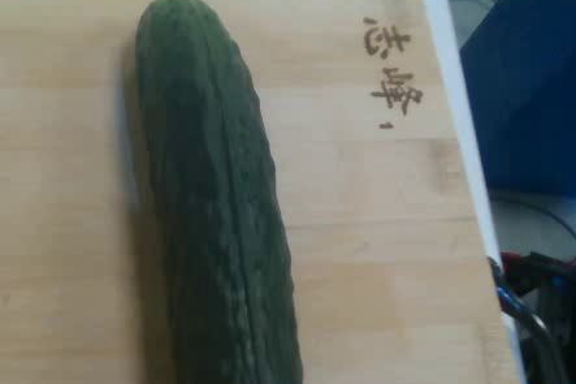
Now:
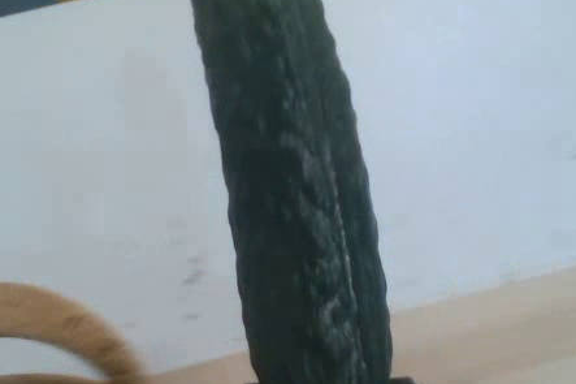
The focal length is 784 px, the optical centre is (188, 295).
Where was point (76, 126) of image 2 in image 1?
out of view
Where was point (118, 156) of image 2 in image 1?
out of view
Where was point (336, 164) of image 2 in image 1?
moved
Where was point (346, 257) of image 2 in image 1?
moved
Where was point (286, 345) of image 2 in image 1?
moved
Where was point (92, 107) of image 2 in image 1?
out of view
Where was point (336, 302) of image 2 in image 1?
moved
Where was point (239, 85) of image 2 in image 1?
moved
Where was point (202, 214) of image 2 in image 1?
out of view
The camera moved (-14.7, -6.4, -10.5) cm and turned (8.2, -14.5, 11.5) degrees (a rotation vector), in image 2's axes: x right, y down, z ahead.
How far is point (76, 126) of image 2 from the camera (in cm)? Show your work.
Same point in image 1: out of view, so can't triangulate
Estimated depth ≈ 52.7 cm
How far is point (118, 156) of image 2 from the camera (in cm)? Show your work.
Same point in image 1: out of view, so can't triangulate
Estimated depth ≈ 51.0 cm
